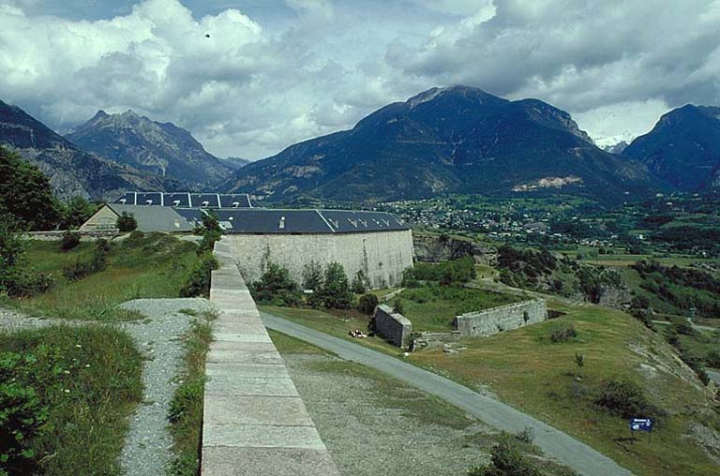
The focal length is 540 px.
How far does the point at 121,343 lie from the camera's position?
883cm

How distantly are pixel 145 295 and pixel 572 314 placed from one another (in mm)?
37207

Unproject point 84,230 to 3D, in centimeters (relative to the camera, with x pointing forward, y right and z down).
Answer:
(4500, -2307, -67)

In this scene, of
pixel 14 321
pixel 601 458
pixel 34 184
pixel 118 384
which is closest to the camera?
pixel 118 384

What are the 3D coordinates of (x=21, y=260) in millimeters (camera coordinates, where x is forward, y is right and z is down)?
(22562, -14247, 926)

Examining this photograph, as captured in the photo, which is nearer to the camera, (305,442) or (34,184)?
(305,442)

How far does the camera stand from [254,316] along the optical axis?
11.8m

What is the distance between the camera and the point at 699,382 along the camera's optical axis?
34.3 metres

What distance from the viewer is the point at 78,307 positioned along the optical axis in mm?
11828

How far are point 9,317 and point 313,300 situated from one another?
37.8 meters

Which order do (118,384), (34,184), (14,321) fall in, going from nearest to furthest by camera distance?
(118,384), (14,321), (34,184)

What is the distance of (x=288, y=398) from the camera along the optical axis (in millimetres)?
6285

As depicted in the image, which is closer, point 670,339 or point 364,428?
point 364,428

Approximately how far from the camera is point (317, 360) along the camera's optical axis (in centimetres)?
2088

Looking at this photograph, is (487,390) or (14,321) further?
(487,390)

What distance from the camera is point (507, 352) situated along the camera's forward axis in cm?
3123

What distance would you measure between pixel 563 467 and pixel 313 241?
4730cm

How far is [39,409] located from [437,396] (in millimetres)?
15315

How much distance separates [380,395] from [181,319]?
26.0 feet

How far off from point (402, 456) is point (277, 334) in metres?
14.6

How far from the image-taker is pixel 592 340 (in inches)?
1331

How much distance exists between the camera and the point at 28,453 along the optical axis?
16.6ft

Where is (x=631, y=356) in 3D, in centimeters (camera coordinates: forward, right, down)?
(2961, 1497, 654)
